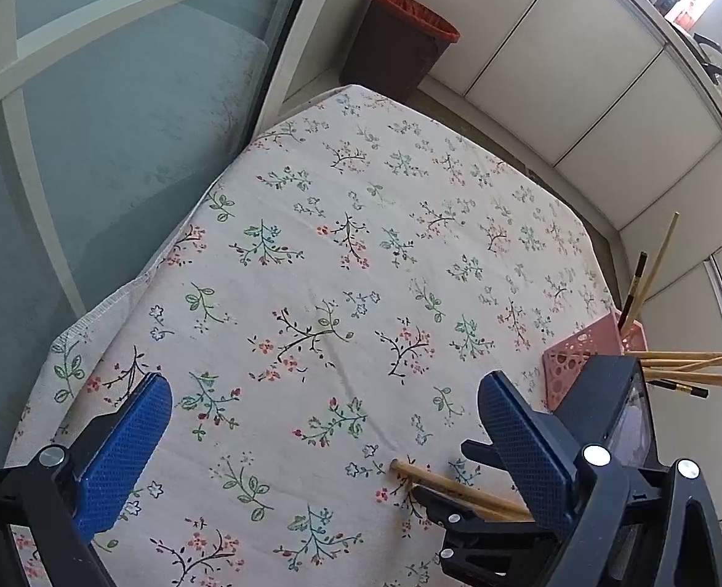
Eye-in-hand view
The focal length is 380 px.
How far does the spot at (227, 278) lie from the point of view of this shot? The distance from the camera to the spot at (227, 278) is 26.5 cm.
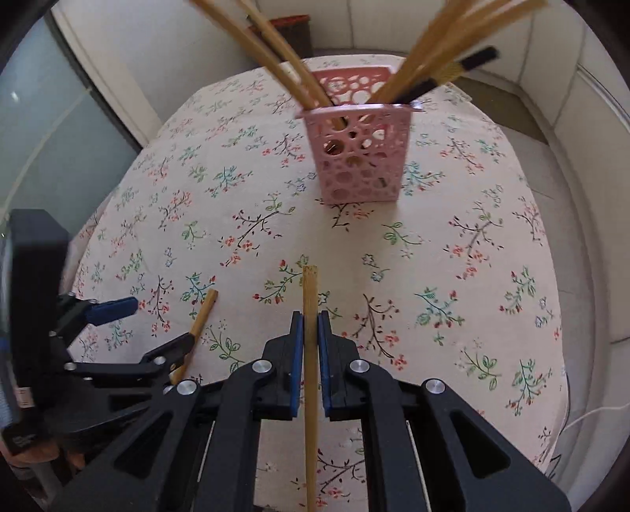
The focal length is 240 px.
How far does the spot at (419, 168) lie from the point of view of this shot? The distance from the camera to the spot at (419, 168) is 21.7 cm.
